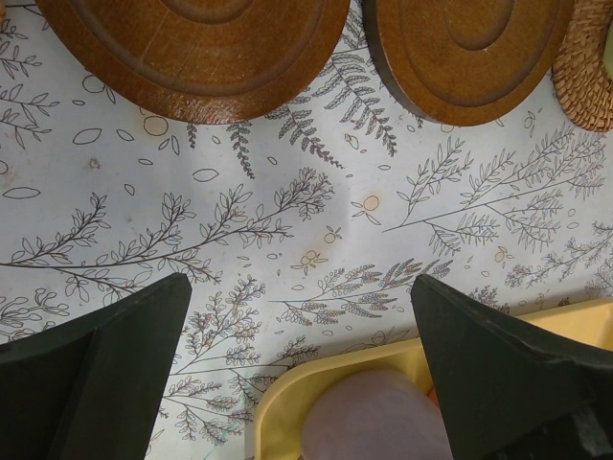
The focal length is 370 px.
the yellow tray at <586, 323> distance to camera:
30 centimetres.
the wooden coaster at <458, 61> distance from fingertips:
12 centimetres.
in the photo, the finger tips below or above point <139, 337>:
Above.
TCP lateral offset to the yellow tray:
Right 23 centimetres.
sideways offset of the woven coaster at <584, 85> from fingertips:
Right 16 centimetres.
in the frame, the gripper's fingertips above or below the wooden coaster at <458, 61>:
Below.
